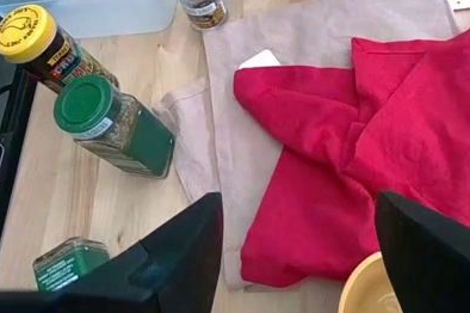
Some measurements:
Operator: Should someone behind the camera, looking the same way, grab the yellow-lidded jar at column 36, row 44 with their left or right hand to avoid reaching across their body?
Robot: left
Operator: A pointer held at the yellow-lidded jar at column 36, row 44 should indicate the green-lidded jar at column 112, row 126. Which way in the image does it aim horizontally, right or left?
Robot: right
